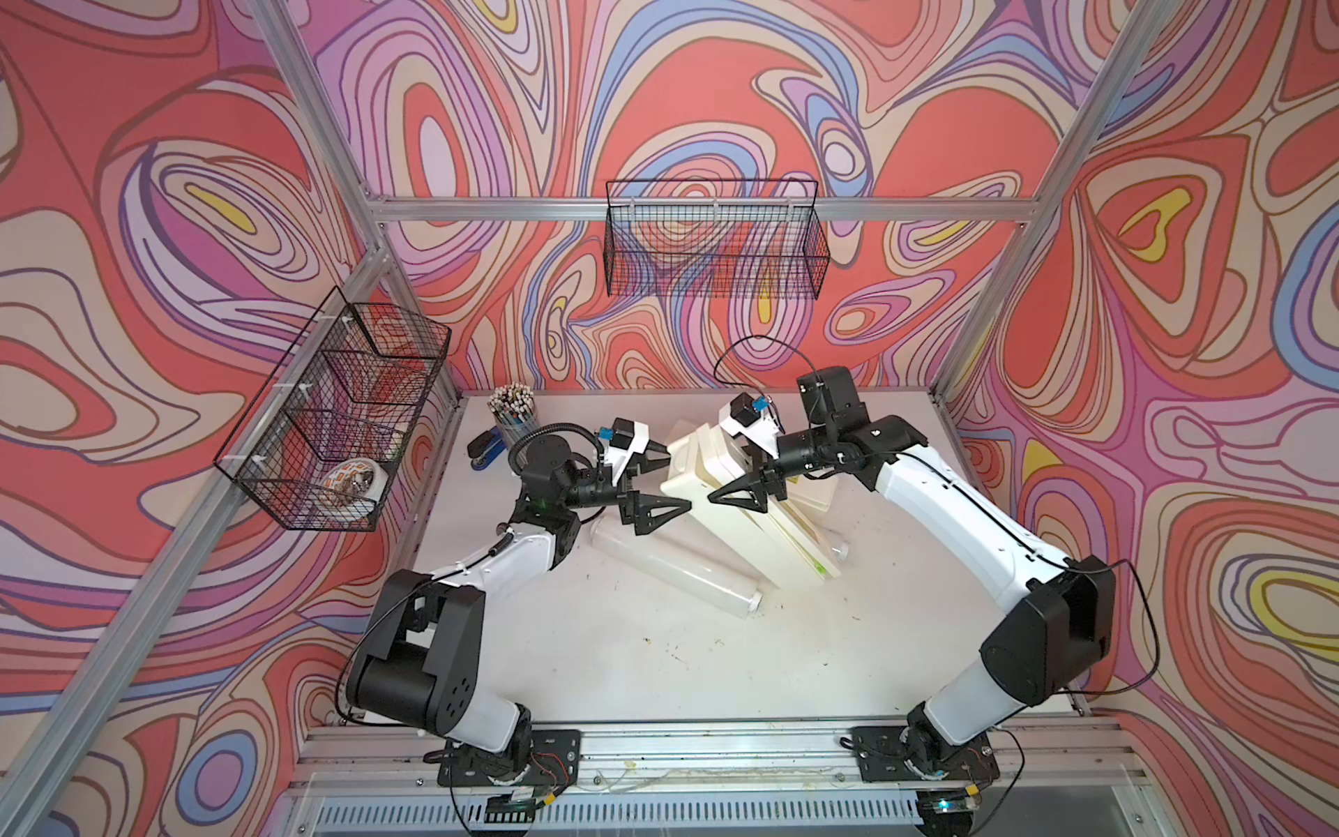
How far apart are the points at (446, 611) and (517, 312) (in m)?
0.789
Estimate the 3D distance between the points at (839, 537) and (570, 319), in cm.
71.2
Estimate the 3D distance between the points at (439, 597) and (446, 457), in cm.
70.7
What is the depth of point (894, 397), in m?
1.251
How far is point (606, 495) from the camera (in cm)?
75.9
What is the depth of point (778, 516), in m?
0.720
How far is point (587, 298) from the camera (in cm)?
108.1
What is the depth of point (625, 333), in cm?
114.4
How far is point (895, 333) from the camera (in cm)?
115.0
